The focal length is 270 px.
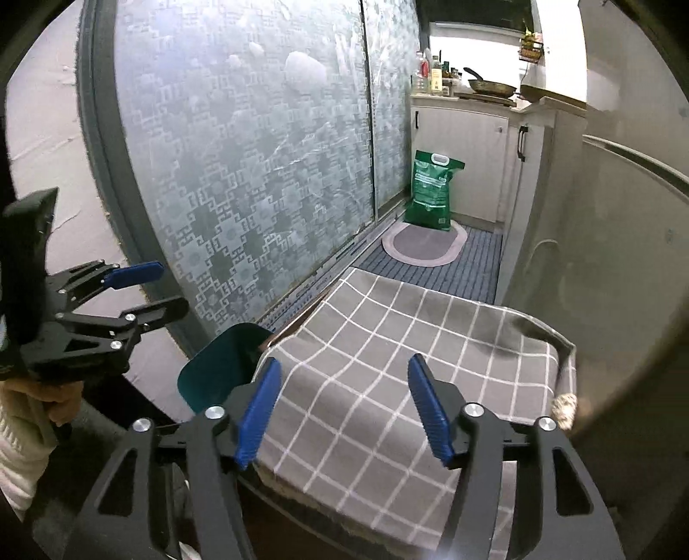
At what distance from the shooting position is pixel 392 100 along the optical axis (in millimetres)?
1079

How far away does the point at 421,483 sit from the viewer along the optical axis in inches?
6.06

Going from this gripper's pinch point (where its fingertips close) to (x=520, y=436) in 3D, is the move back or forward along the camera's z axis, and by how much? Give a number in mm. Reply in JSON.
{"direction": "back", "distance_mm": 67}

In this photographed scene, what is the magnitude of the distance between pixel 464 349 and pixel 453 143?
130.6cm

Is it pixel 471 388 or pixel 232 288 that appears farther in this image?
pixel 232 288

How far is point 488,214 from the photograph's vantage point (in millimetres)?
1294

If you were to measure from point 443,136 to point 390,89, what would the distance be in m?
0.375

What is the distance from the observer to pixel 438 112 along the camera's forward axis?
1.088 metres

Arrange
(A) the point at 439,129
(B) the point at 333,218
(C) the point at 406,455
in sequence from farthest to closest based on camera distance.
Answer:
(A) the point at 439,129
(B) the point at 333,218
(C) the point at 406,455

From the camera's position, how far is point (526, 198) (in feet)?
1.796

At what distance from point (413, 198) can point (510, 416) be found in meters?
1.350

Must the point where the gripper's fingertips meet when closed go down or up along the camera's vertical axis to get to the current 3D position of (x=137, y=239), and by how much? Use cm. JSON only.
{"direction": "up", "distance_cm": 12.9}

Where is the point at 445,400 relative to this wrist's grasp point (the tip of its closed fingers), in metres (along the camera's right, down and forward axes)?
(0.035, 0.003, -0.045)

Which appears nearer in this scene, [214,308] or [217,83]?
[217,83]

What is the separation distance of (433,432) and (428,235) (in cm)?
135.9

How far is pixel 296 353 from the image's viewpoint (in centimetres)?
25.1

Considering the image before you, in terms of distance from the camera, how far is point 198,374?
1.545 feet

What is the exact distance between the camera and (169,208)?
41.4 centimetres

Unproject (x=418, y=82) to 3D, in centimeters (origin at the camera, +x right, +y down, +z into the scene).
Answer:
(39.9, -111.5, 105.4)

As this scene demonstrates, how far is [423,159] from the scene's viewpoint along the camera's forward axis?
1266mm

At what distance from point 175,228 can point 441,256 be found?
1.076 m

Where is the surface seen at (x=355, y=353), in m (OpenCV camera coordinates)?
(0.011, 0.064, 0.264)

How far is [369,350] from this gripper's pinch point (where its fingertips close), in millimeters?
141

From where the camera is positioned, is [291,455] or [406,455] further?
[291,455]

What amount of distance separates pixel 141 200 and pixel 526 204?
862 millimetres

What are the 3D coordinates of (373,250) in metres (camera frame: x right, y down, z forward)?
(0.138, -0.192, 1.244)

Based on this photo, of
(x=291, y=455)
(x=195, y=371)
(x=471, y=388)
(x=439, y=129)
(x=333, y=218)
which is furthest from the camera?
(x=439, y=129)
